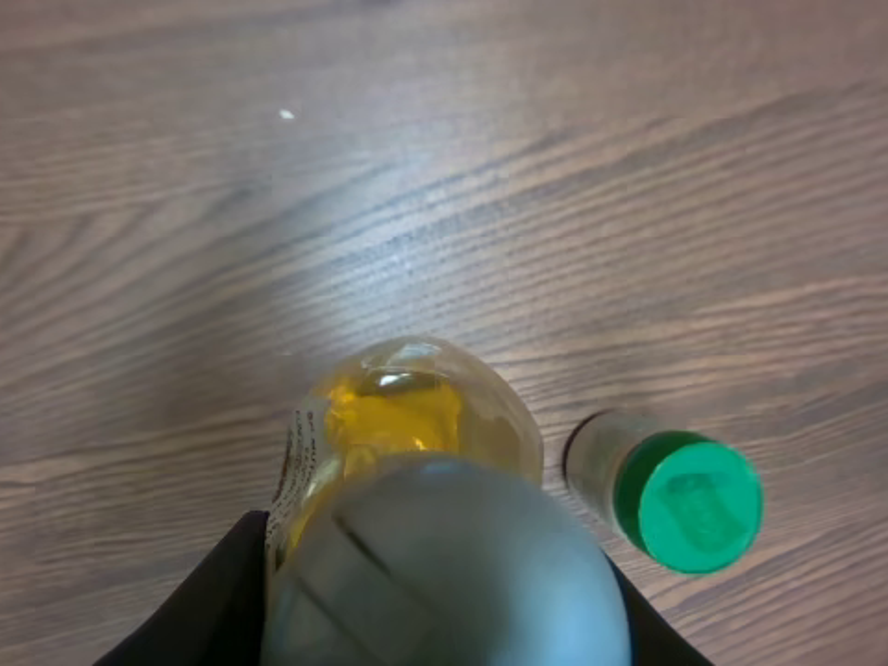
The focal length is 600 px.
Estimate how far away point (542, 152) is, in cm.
34.9
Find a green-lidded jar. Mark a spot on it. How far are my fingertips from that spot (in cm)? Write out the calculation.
Where the fingertips would meet: at (385, 547), depth ~ 9.5 cm
Green-lidded jar: at (663, 481), depth ~ 28.3 cm
Ahead = object depth - fingertip depth = 28.3 - 9.5 = 18.8 cm
Right of the fingertips ~ 12.9 cm
Down from the fingertips ~ 3.6 cm
Total distance = sqrt(ahead**2 + right**2 + down**2) = sqrt(18.8**2 + 12.9**2 + 3.6**2) = 23.1 cm
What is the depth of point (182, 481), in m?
0.333
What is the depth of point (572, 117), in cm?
35.0
